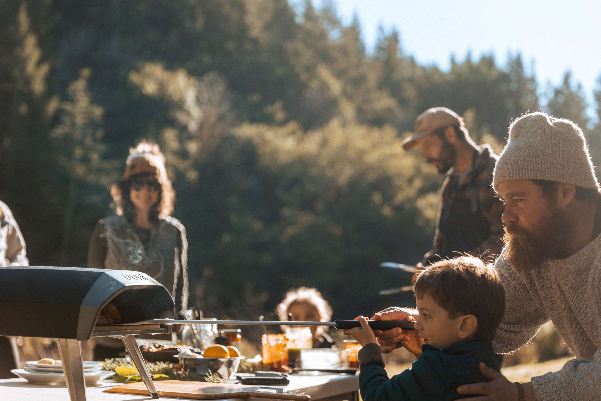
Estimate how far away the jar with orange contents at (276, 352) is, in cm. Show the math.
Edge pixels: (274, 334), (274, 370)
Actual size ≈ 15.0 cm
Size in pixels = 370 - 334 = 36 px
Focal length ≈ 640 px
Depth = focal length × actual size / size in pixels = 640 × 15.0 / 36 = 266.7 cm
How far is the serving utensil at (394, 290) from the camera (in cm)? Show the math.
Edge pixels: (379, 293), (413, 287)
Actual size ≈ 19.7 cm
Size in pixels = √((413 - 379)² + (293 - 287)²) = 35 px
Depth = focal length × actual size / size in pixels = 640 × 19.7 / 35 = 360.2 cm
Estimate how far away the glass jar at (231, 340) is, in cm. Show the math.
Edge pixels: (219, 332), (241, 332)
Actual size ≈ 9.3 cm
Size in pixels = 241 - 219 = 22 px
Depth = focal length × actual size / size in pixels = 640 × 9.3 / 22 = 270.5 cm
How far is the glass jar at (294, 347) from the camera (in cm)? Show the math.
Edge pixels: (298, 326), (299, 367)
Actual size ≈ 18.5 cm
Size in pixels = √((299 - 298)² + (367 - 326)²) = 41 px
Depth = focal length × actual size / size in pixels = 640 × 18.5 / 41 = 288.8 cm
